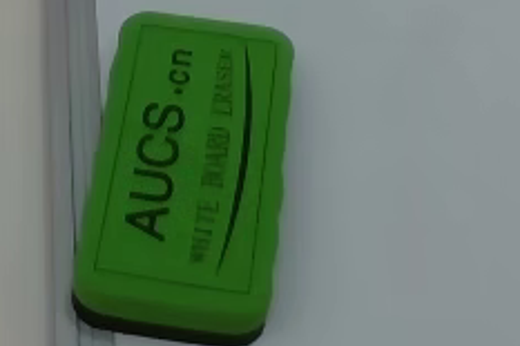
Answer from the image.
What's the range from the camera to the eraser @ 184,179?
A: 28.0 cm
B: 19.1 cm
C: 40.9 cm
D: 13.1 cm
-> C
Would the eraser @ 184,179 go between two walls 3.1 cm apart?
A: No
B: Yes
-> A
